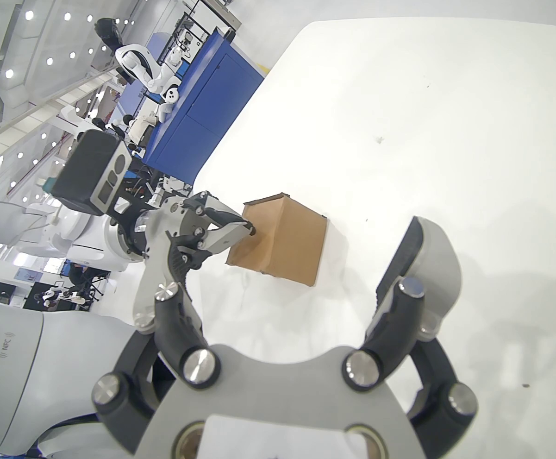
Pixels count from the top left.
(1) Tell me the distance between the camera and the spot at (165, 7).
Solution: About 420.9 centimeters
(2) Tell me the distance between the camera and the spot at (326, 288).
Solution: About 25.0 centimeters
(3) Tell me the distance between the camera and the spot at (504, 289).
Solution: About 14.8 centimeters
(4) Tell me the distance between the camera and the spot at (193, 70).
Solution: About 103.2 centimeters
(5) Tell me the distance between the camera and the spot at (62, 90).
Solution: About 407.5 centimeters
